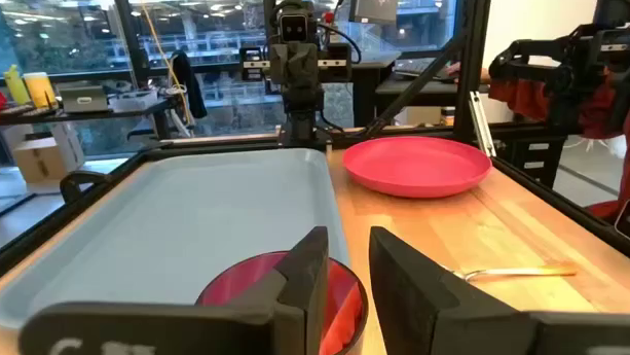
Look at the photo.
1. Relative to the camera, is the point at column 418, row 13 farther off than the point at column 303, row 219? Yes or no?
yes
2. Is it the case that the point at column 468, row 70 is closer to the camera than the point at column 15, row 268? Yes or no?
no
3. How far away does the point at column 545, row 122 sit from the point where this was shot? Use m.
~0.761 m
4. Could you estimate how far the point at column 457, row 235 is from the camera? Use m.
~0.407 m
5. How far off is the point at column 42, row 220 from whoever took this picture? Use m.
~0.468 m
